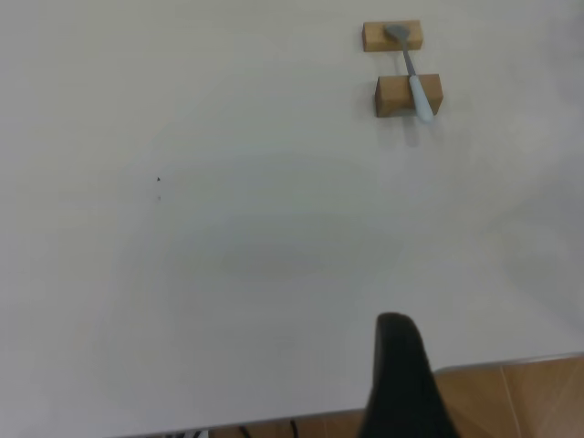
[request] Please determine how far apart the spot at pixel (495, 411) and the spot at pixel (241, 115) are. In inches, please.
[reply] Somewhere around 39.3 inches.
[request] Say the depth of the spot at pixel (234, 157). In inches, please.
[reply] About 22.0 inches.
[request] What is the depth value of the spot at pixel (38, 224) (inches)?
[reply] Approximately 20.8 inches.
[request] Estimate the camera's range to the spot at pixel (495, 411). In inches, please.
[reply] About 49.6 inches.
[request] What's the camera's distance to the spot at pixel (455, 327) (inches)?
[reply] I'd estimate 18.8 inches.
[request] Is the spot at pixel (511, 225) set back farther from the camera than the spot at pixel (151, 57)? Answer yes or no.
[reply] No.
[request] What depth does the camera see the spot at pixel (241, 115) at (inches)?
[reply] Somewhere near 22.9 inches.
